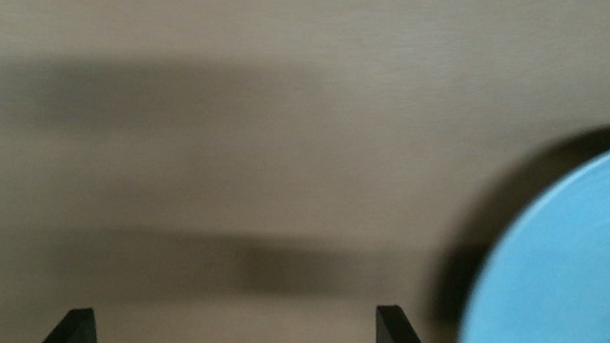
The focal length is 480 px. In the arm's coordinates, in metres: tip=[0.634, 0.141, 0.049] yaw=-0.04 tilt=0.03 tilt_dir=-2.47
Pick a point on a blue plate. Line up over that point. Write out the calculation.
Blue plate: pixel (573, 266)
Going straight down, the gripper lands at: (245, 255)
Offset right in the picture ≈ 0.147 m
Offset up in the picture ≈ -0.005 m
Picture right, in the arm's axes = (cos(yaw), sin(yaw)) = (cos(-0.04), sin(-0.04)) = (0.999, -0.040)
Picture up, in the arm's axes = (-sin(yaw), cos(yaw)) = (0.040, 0.999)
Move = offset right · picture right + offset up · picture up = 0.147 · (0.999, -0.040) + (-0.005) · (0.040, 0.999) = (0.147, -0.011) m
New position = tip + move = (0.634, 0.141) + (0.147, -0.011) = (0.781, 0.130) m
Distance to move = √(0.147² + (-0.011)²) = 0.147 m
Lined up before the move (within 0.02 m)? 0.147 ≥ 0.02, so no
